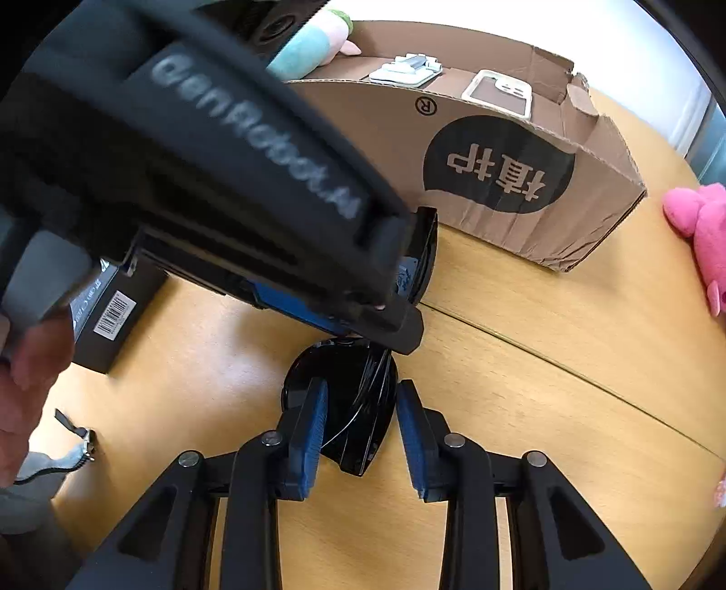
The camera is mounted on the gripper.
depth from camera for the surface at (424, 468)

0.070 m.

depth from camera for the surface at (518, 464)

0.068 m.

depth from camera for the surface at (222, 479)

0.064 m.

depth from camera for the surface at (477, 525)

0.045 m.

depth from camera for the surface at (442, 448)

0.076 m.

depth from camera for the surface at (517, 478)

0.063 m.

